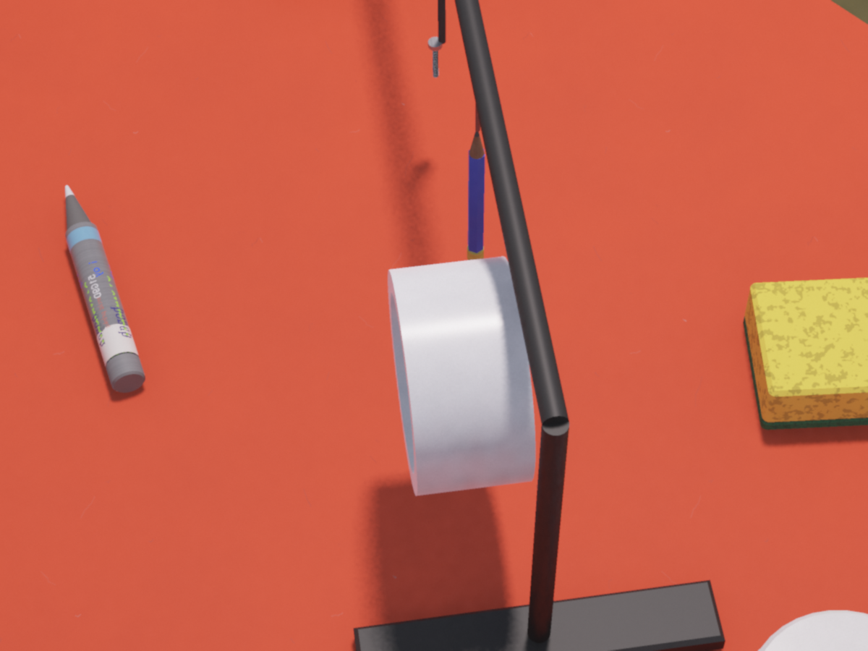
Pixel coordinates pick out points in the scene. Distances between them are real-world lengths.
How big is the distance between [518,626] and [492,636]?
0.013 metres

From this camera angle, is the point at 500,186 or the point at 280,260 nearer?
the point at 500,186

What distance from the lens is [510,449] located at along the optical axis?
2.537ft

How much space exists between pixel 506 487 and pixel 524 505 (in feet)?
0.040

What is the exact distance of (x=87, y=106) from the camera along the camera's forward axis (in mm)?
1039

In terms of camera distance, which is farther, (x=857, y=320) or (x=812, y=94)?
(x=812, y=94)

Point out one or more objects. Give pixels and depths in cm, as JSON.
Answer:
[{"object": "bolt", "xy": [435, 47], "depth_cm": 95.4}, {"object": "pencil", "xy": [476, 199], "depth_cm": 87.8}]

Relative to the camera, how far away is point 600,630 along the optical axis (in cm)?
84.9

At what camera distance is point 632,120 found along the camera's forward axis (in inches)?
40.53

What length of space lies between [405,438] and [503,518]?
84 millimetres

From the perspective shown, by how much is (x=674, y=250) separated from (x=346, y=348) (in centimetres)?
17.4

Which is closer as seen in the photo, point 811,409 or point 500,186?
point 500,186

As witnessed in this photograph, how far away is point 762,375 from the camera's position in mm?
908

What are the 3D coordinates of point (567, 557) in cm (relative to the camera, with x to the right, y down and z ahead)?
(6.1, 10.5, 88.3)

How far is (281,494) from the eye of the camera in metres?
0.903

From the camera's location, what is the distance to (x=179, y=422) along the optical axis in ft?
3.038

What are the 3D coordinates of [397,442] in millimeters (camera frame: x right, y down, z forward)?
(-17, 55, 918)

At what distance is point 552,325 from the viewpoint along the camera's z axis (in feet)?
3.135
